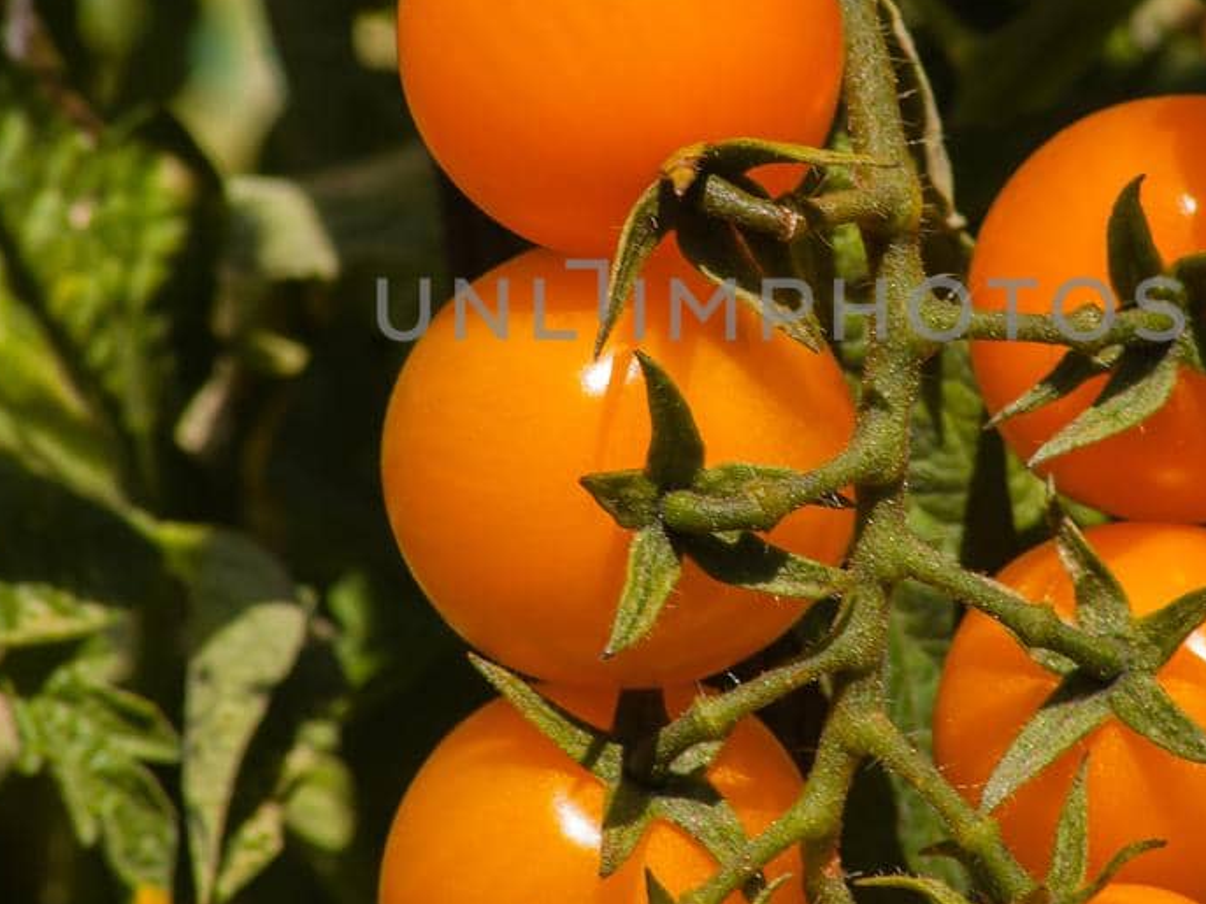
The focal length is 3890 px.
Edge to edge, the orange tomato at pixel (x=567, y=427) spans 30 millimeters.
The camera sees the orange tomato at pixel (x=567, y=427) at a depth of 248 millimeters.
